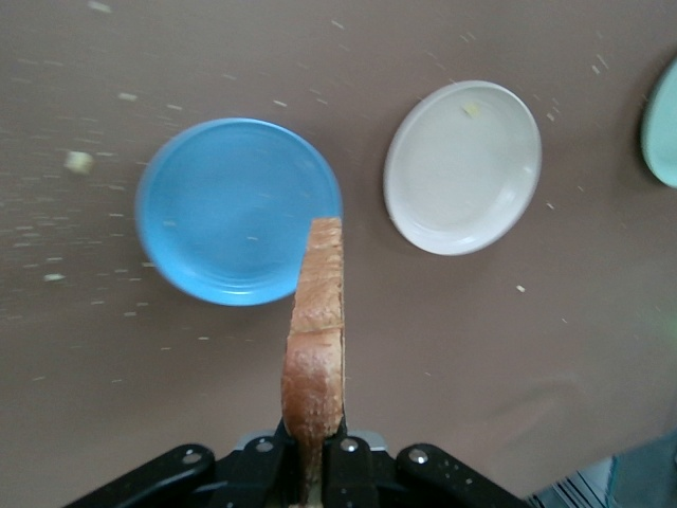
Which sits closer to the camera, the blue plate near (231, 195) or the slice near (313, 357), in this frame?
That would be the slice.
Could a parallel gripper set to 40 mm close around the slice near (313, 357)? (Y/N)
Y
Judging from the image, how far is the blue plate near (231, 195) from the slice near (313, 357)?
Around 13 in, point to point.
